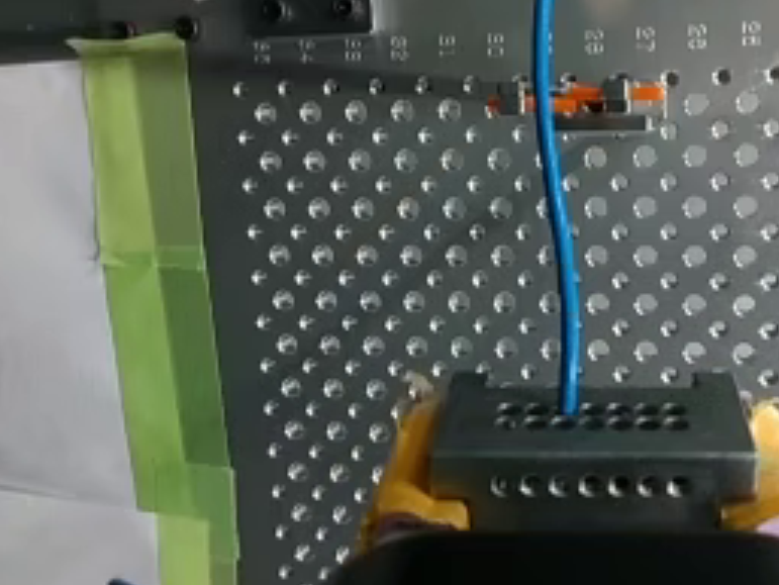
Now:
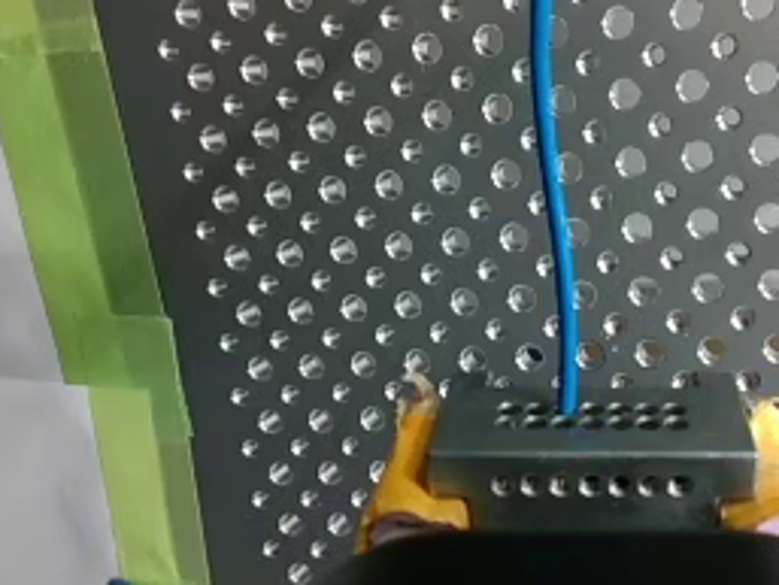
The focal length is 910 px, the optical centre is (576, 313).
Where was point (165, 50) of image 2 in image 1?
[256, 278]
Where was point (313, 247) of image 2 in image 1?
[354, 429]
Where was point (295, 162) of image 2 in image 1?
[347, 368]
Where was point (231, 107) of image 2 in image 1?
[303, 324]
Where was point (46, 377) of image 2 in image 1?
[122, 504]
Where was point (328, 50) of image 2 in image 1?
[383, 295]
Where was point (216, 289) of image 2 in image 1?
[273, 451]
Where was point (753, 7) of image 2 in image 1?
[686, 307]
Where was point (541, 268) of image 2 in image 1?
hidden
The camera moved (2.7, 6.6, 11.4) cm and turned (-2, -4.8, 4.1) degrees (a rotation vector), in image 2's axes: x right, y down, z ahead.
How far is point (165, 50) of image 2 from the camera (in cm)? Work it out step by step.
Same point in image 1: (256, 278)
Lens distortion: small
Without the rotation = (256, 278) rotated by (2, 4.8, -4.1) degrees = (336, 267)
Shift in y = 267 - 50 = 217 px
Pixels from centre = 267 - 313 = -46 px
Depth = (focal length · move down - pixels from centre · move ahead) / shift = (910 · 6.6 - (-46) · 11.4) / 217 = (6006 - (-524.4)) / 217 = 6530.4 / 217 = 30.1 cm
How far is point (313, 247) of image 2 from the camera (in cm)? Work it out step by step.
Same point in image 1: (354, 429)
Lens distortion: small
Without the rotation = (354, 429) rotated by (2, 4.8, -4.1) degrees = (442, 408)
Shift in y = 408 - 247 = 161 px
Pixels from centre = 408 - 313 = 95 px
Depth = (focal length · move down - pixels from centre · move ahead) / shift = (910 · 6.6 - 95 · 11.4) / 161 = (6006 - 1083) / 161 = 4923 / 161 = 30.6 cm
